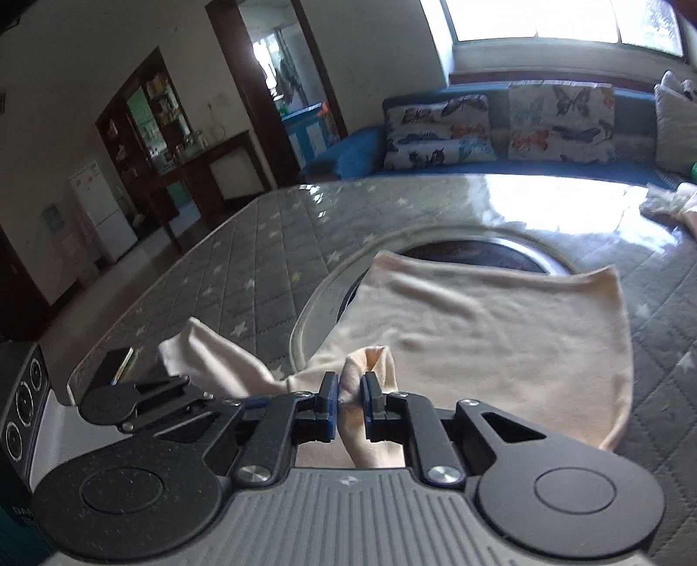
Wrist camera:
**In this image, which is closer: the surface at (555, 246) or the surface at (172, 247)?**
surface at (555, 246)

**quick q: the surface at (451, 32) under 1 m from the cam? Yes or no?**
No.

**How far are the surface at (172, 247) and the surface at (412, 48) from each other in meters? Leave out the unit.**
2.92

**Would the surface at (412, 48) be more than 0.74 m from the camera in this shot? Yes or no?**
Yes.

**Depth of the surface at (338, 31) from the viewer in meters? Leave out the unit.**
1.55

